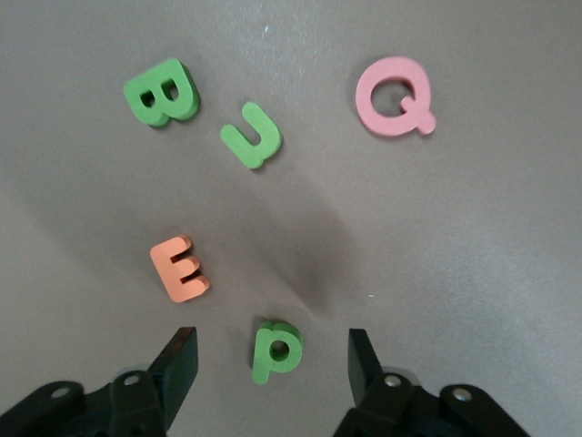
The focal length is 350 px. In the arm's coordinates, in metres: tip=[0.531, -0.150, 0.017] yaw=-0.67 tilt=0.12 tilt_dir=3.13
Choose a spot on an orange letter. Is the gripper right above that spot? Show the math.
Orange letter: at (176, 272)
Going straight down, the gripper lands at: (276, 339)
Error right in the picture ≈ -0.050 m
Error up in the picture ≈ 0.036 m
Picture right, in the arm's axes = (cos(yaw), sin(yaw)) = (cos(-0.67), sin(-0.67)) = (0.784, -0.621)
Picture up, in the arm's axes = (-sin(yaw), cos(yaw)) = (0.621, 0.784)
Move = error right · picture right + error up · picture up = -0.050 · (0.784, -0.621) + 0.036 · (0.621, 0.784) = (-0.017, 0.059) m
New position = tip + move = (0.531, -0.150) + (-0.017, 0.059) = (0.514, -0.091) m
Length of the move = √((-0.017)² + 0.059²) = 0.061 m
Lined up (within 0.02 m)? 0.061 ≥ 0.02, so no
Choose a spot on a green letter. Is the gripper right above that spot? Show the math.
Green letter: at (148, 96)
Going straight down, the gripper lands at: (276, 339)
Error right in the picture ≈ -0.058 m
Error up in the picture ≈ 0.122 m
Picture right, in the arm's axes = (cos(yaw), sin(yaw)) = (cos(-0.67), sin(-0.67)) = (0.784, -0.621)
Picture up, in the arm's axes = (-sin(yaw), cos(yaw)) = (0.621, 0.784)
Move = error right · picture right + error up · picture up = -0.058 · (0.784, -0.621) + 0.122 · (0.621, 0.784) = (0.030, 0.132) m
New position = tip + move = (0.531, -0.150) + (0.030, 0.132) = (0.561, -0.018) m
Length of the move = √(0.030² + 0.132²) = 0.135 m
Lined up (within 0.02 m)? 0.135 ≥ 0.02, so no
